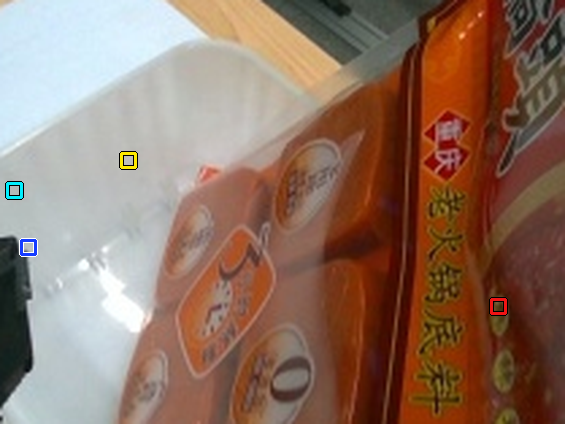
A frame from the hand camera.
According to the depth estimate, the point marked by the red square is 133 mm from the camera.
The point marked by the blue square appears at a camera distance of 259 mm.
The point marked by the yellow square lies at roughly 275 mm from the camera.
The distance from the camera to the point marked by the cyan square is 231 mm.
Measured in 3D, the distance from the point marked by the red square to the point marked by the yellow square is 192 mm.
